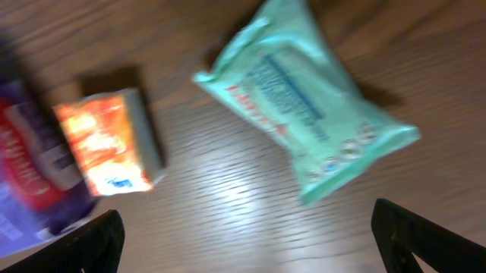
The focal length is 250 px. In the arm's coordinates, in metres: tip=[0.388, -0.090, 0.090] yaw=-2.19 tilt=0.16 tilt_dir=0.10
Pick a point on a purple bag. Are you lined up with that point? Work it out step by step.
Purple bag: pixel (46, 199)
Where the gripper would land: (254, 141)
Offset right in the image ≈ -0.152 m
Offset up in the image ≈ -0.040 m
Image right, in the arm's axes = (cos(yaw), sin(yaw)) = (cos(-2.19), sin(-2.19)) = (-0.580, -0.814)
Image up, in the arm's axes = (-sin(yaw), cos(yaw)) = (0.814, -0.580)
Move = offset right × image right + offset up × image up = -0.152 × (-0.580, -0.814) + (-0.040) × (0.814, -0.580) = (0.056, 0.147) m
Target = tip + move = (0.388, -0.090) + (0.056, 0.147) = (0.444, 0.057) m
Distance to move = √(0.056² + 0.147²) = 0.157 m
Lined up (within 0.02 m)? 0.157 ≥ 0.02, so no
